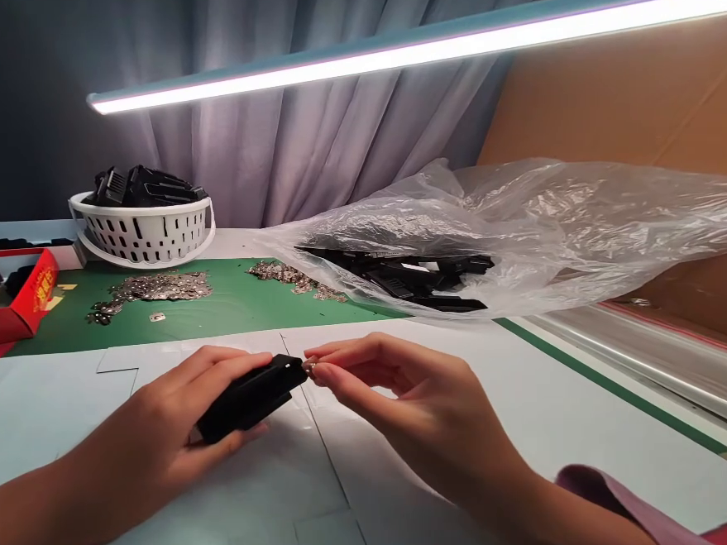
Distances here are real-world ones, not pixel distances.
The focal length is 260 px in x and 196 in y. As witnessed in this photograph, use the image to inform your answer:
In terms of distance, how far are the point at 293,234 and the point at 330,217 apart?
0.207 ft

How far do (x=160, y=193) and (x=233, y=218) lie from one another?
28.4cm

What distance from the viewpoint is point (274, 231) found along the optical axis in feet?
1.220

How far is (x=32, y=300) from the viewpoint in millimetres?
153

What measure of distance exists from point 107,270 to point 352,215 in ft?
1.183

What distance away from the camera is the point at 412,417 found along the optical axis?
0.124m

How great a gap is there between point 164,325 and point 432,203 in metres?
0.375

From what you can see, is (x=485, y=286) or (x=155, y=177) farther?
(x=485, y=286)

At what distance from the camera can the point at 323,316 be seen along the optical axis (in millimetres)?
292

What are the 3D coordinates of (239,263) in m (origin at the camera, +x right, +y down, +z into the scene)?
(-0.182, -0.018, 0.360)

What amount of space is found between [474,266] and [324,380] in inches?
11.65

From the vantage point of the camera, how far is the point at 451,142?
1.919ft

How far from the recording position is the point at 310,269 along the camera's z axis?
0.342 metres

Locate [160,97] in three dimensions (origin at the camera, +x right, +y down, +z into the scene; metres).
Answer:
(-0.182, -0.222, 0.190)

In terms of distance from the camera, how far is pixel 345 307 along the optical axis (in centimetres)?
31.8

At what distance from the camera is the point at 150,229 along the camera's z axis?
9.88 inches

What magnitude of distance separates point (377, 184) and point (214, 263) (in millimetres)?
397

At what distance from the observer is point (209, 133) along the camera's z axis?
1.120 ft

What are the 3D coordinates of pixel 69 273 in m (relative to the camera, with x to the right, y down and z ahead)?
(-0.380, 0.004, 0.237)
